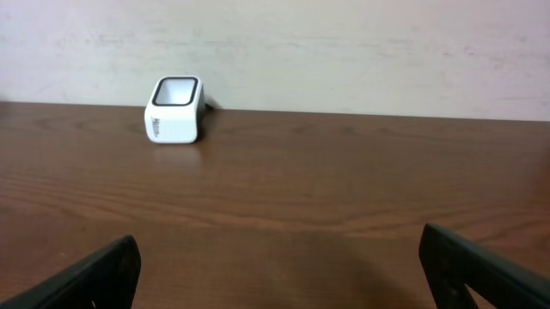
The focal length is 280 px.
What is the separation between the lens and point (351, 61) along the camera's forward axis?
538mm

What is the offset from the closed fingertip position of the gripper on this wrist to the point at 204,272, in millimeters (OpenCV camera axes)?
(-66, 81, 176)

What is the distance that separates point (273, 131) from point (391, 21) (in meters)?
0.290

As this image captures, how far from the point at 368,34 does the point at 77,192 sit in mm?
535

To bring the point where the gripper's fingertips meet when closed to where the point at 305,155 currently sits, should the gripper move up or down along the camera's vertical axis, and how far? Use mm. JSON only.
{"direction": "up", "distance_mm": 31}

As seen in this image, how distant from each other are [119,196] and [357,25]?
481 mm

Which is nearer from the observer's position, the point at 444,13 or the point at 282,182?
the point at 282,182

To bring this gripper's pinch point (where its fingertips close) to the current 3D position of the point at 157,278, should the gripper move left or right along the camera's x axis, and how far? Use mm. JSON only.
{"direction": "left", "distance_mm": 110}

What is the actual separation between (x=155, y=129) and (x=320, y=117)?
0.319m

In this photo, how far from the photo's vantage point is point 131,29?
1.791 ft

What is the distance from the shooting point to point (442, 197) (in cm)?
36.0

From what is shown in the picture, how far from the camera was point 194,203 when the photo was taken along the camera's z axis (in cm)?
35.6

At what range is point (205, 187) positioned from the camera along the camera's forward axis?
1.256 feet

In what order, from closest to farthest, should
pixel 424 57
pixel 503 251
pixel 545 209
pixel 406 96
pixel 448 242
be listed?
pixel 448 242 → pixel 503 251 → pixel 545 209 → pixel 424 57 → pixel 406 96

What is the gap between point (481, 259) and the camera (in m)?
0.069

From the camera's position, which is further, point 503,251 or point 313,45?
point 313,45

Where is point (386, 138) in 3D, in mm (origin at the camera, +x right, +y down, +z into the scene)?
(204, -26, 498)

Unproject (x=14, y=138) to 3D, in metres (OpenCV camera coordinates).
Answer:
(-0.468, -0.027, 0.500)

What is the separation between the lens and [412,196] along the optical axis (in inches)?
14.25

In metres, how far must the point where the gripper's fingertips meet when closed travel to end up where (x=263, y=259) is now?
0.202

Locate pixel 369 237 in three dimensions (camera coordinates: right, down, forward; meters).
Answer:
(0.107, 0.093, 0.306)

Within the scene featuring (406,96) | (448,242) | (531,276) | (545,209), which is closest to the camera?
(531,276)

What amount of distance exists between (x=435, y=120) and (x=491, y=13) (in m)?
0.202

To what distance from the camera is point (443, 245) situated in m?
0.083

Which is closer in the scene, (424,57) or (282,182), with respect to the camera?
(282,182)

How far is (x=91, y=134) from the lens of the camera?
51.6cm

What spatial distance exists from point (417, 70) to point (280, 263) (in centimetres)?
46.0
